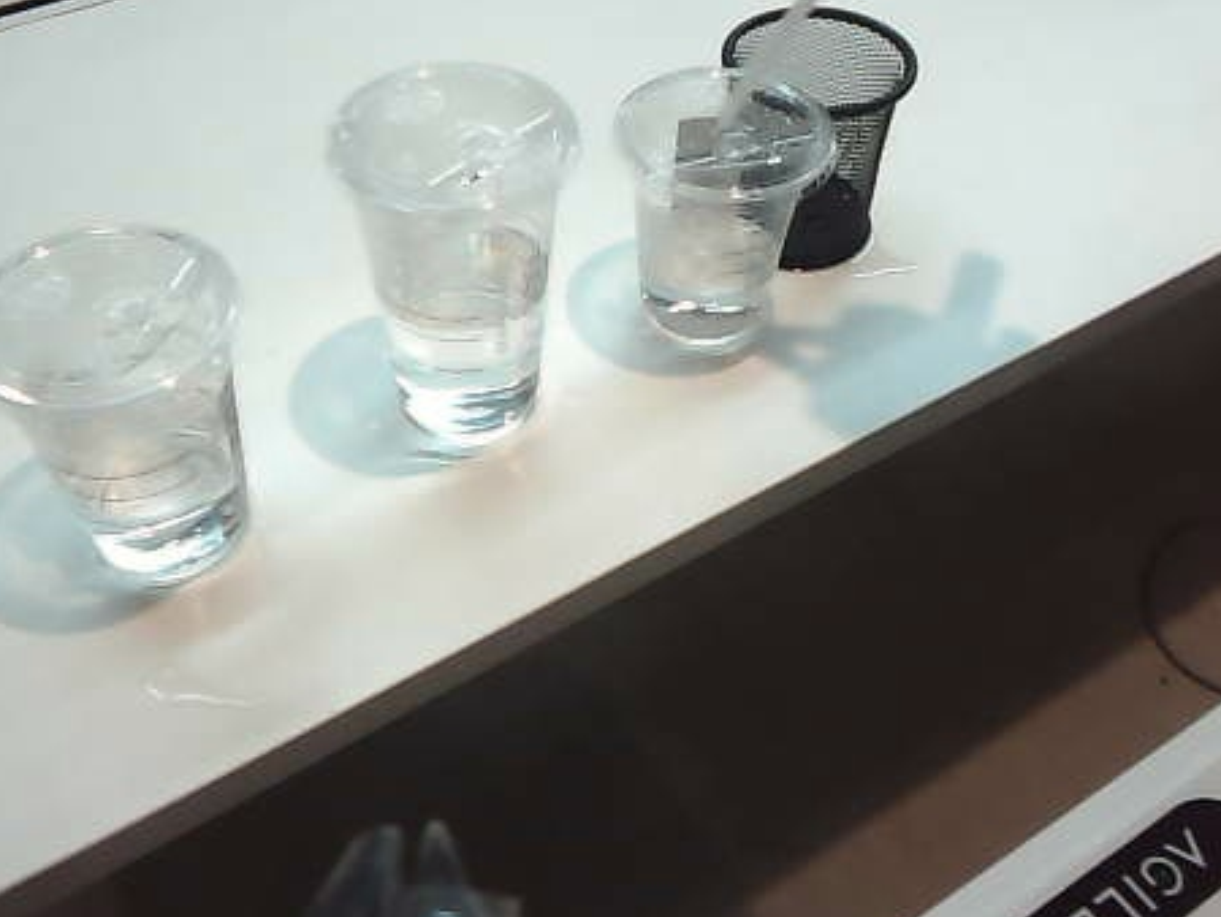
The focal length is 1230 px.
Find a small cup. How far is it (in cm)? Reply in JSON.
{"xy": [99, 332], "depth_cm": 42.9}
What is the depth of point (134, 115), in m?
0.73
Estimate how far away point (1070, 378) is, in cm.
158.0
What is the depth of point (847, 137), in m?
0.58
